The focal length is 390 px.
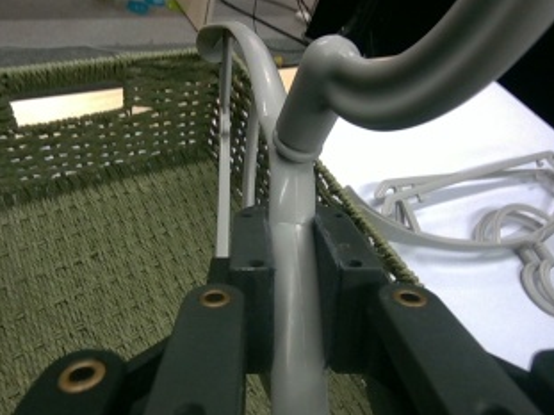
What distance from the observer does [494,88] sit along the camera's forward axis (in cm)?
72.9

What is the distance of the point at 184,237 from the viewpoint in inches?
12.98

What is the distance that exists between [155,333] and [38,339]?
77 mm

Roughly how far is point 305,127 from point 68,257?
0.867 ft

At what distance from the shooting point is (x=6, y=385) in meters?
0.229

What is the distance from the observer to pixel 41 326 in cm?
25.5

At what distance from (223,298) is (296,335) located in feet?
0.065

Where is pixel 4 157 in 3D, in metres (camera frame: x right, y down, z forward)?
(-0.205, -0.038, 0.279)

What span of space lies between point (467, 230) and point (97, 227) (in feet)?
1.328

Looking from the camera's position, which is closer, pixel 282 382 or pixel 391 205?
pixel 282 382

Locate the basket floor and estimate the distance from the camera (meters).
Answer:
[57, 255], 0.287 meters

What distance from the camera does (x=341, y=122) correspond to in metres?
0.526

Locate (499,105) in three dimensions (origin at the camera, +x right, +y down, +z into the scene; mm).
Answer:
(385, -176, 689)

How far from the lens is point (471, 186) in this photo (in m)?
0.524

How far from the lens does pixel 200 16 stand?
5.665 ft

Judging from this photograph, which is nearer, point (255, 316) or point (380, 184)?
point (255, 316)

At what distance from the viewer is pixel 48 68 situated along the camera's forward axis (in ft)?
0.823

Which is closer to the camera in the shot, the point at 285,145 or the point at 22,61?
the point at 285,145
